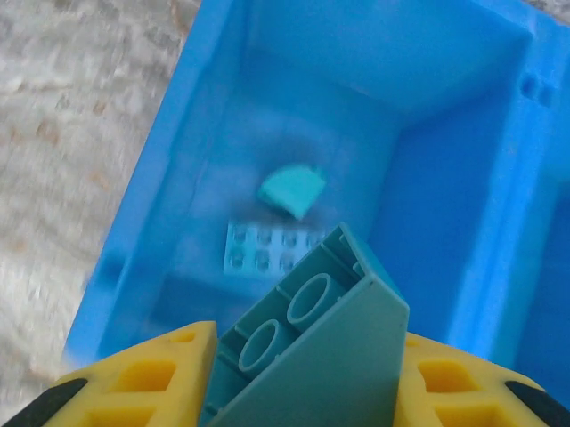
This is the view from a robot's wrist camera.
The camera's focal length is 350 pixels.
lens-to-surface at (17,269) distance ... 21.4 cm.
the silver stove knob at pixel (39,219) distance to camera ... No silver stove knob visible.
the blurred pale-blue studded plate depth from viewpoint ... 22.1 cm.
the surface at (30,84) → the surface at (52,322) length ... 15.1 cm.
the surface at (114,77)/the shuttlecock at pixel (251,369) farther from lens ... Not visible.
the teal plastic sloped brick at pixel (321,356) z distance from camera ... 5.9 cm.
